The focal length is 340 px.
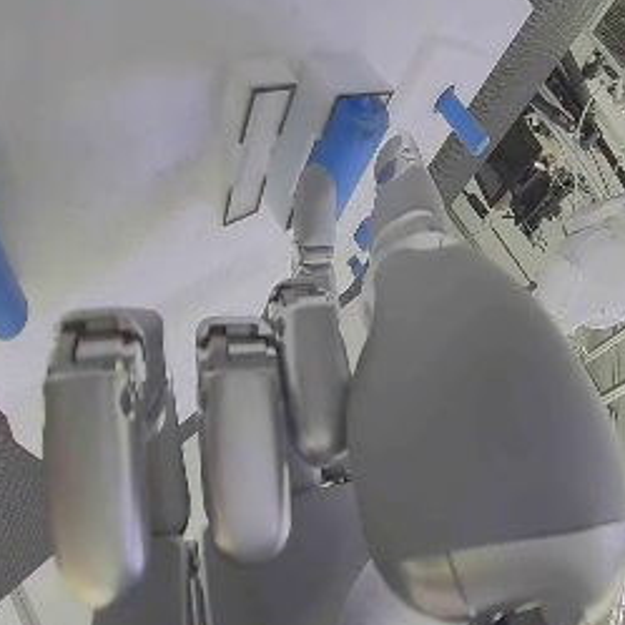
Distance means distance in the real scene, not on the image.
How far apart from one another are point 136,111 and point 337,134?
0.240 ft

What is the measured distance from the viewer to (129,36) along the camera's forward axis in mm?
69

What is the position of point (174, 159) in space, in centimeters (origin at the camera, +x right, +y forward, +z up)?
(-4.9, 11.0, 4.1)

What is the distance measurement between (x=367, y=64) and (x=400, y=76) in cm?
4.2

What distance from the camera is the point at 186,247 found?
153 millimetres

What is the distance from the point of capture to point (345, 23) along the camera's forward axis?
0.113 m

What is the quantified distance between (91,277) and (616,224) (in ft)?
1.390

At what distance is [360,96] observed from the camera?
0.406 feet

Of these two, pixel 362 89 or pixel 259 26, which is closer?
pixel 259 26

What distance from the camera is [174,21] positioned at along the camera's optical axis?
74 mm

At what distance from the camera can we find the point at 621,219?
0.830 ft

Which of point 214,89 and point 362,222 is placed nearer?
point 214,89

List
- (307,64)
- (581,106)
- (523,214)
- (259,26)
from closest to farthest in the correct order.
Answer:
(259,26), (307,64), (581,106), (523,214)

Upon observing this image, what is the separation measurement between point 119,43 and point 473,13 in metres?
0.201

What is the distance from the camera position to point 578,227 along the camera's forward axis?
281mm

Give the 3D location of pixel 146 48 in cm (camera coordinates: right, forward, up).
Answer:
(-4.6, 7.5, 5.4)

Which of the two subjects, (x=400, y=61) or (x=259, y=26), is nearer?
(x=259, y=26)

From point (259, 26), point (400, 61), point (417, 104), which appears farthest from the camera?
point (417, 104)

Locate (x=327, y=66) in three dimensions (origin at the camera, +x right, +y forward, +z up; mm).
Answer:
(4, 120, 77)

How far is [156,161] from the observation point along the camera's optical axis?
10.5 centimetres

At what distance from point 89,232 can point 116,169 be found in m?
0.022

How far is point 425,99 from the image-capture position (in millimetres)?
209

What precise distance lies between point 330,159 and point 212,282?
0.321 ft
